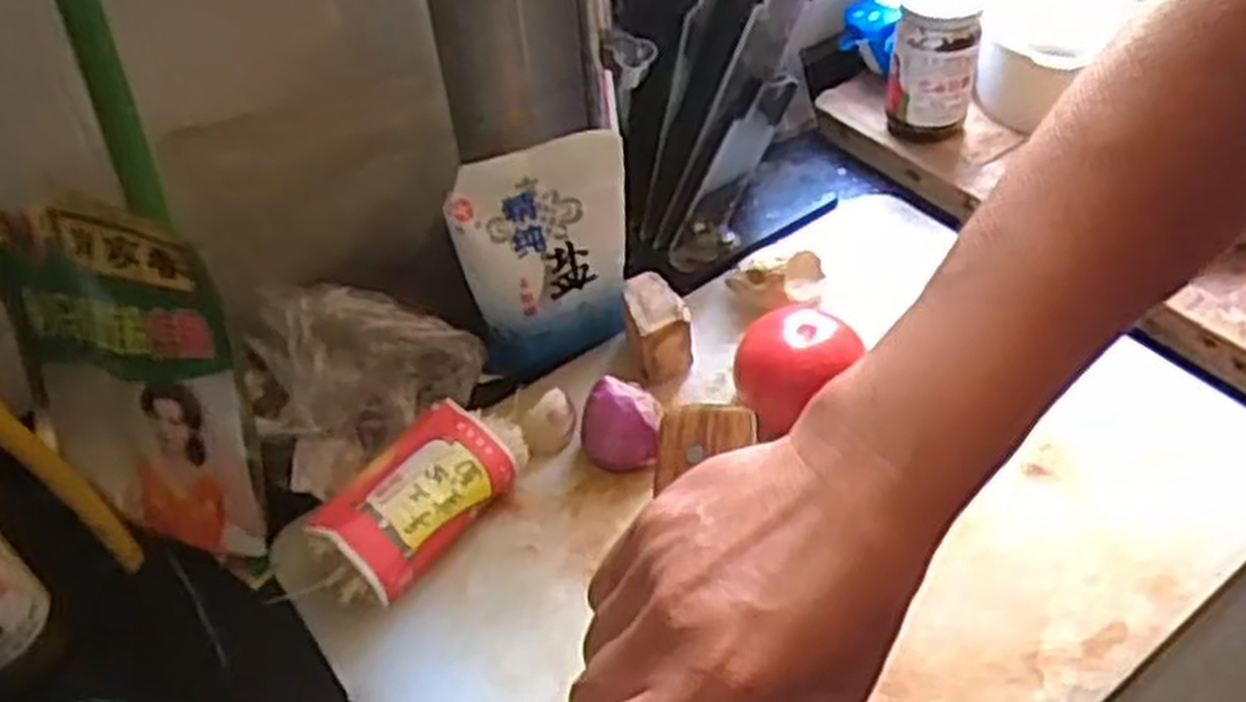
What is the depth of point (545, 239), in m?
0.641
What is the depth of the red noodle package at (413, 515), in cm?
58.1
